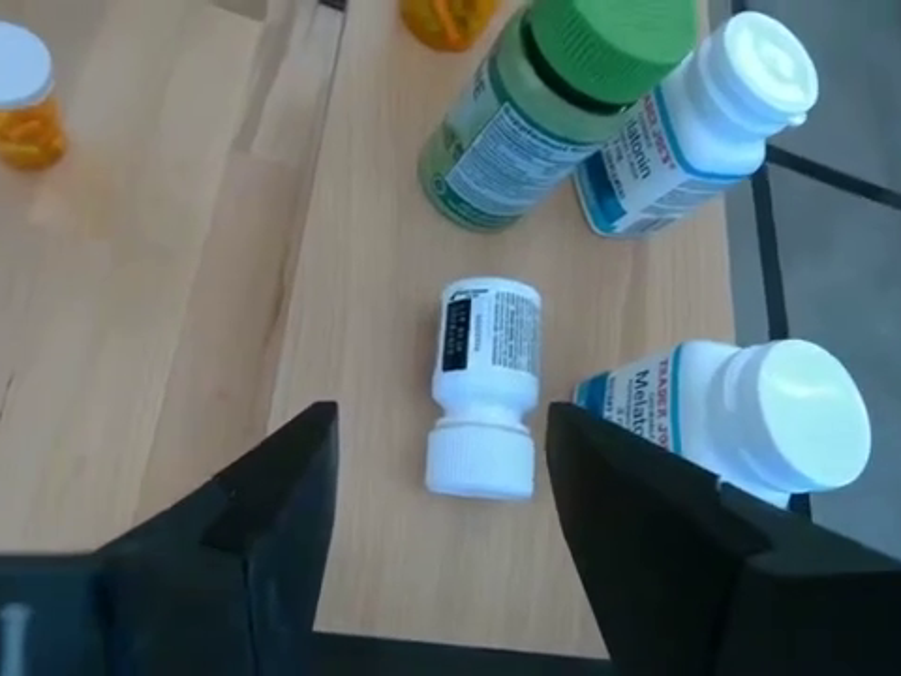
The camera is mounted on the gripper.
Input: Longest visible extent of the small white bottle at (x=481, y=387)? (in centimeters) Leave out the unit.
Output: 6.7
Input: What's the actual width across the small white bottle at (x=481, y=387)? (in centimeters) Leave out the unit.
Output: 3.2
Input: From this vantage point, how far off is the upright green bottle at (x=549, y=104)? (in centimeters) Leave out the unit.
Output: 17.6
Input: Measure the straight-line distance from the small white bottle at (x=481, y=387) to the upright green bottle at (x=549, y=104). (in centimeters) Leave out the unit.
Output: 8.5
